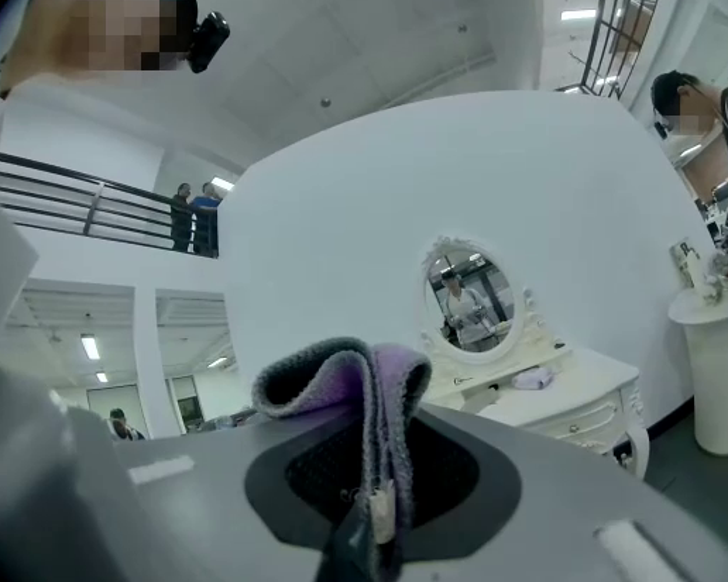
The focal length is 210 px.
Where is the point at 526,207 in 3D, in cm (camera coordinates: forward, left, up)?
(91.9, -86.6, 46.5)

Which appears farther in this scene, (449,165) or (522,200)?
(449,165)

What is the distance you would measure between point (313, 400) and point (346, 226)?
149.2cm

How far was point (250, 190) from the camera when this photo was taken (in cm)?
225.5

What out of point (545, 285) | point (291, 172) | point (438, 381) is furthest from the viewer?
point (291, 172)

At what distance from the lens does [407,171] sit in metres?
1.299

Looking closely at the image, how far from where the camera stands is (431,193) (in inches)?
47.28

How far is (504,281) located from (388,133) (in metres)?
1.355

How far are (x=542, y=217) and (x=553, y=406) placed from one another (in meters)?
0.933

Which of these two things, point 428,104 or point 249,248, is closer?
point 428,104

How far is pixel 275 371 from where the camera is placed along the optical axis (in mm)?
93

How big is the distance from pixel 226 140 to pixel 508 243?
192.26 inches

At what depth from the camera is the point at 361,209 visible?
56.42 inches

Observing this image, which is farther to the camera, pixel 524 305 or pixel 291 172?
pixel 291 172

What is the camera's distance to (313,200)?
1680 millimetres

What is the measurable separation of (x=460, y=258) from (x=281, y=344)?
59.82 inches

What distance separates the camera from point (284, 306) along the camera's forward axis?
5.706 feet

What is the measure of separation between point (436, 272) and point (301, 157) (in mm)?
1715

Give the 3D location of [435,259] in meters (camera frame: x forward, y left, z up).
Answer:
(1.139, -0.394, 0.176)

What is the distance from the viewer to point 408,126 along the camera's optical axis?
1339 mm

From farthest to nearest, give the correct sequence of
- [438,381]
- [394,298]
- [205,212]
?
[205,212] > [394,298] > [438,381]

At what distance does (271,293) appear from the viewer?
6.033ft

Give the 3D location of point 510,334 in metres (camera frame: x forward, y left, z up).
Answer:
(0.915, -0.735, -0.220)
